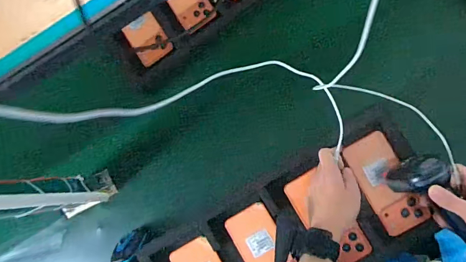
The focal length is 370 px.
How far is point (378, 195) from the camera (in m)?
0.604
